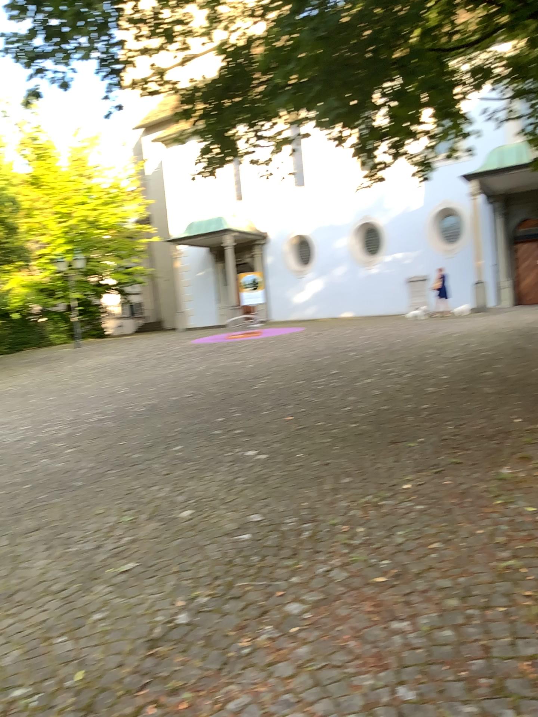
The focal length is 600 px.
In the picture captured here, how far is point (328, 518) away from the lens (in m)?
3.50

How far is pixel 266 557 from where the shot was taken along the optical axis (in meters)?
3.07

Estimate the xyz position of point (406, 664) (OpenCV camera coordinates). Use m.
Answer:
(0.48, 1.09, 2.07)

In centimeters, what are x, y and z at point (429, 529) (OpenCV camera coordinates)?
(85, 94, 314)

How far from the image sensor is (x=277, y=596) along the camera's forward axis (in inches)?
104

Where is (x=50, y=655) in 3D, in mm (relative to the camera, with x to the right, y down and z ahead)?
(-889, 1248, 2436)

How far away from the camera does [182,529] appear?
3.62 meters

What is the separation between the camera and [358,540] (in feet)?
10.2

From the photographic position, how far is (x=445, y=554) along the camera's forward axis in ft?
9.27

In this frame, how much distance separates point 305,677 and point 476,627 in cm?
67

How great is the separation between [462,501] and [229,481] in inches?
68.8

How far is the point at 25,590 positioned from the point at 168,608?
3.01 ft

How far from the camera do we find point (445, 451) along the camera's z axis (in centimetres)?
461

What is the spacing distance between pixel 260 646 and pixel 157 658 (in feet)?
1.33

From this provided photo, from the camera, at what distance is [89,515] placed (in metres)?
4.12

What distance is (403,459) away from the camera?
4.53 meters
